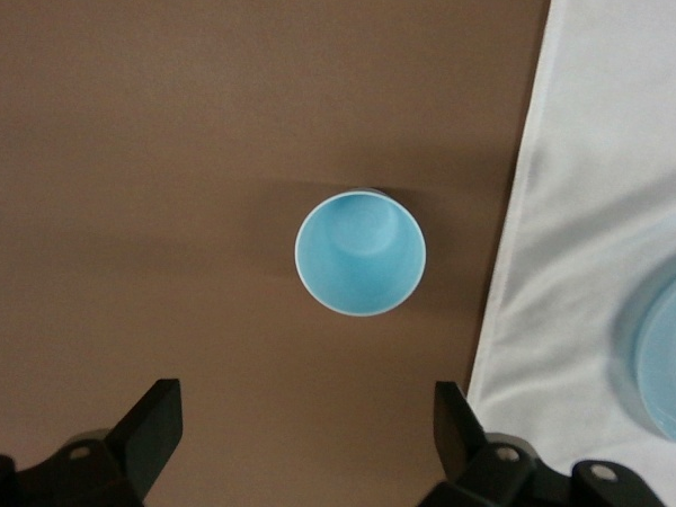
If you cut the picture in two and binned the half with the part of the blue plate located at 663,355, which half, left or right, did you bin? right
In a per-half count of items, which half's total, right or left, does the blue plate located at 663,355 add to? right
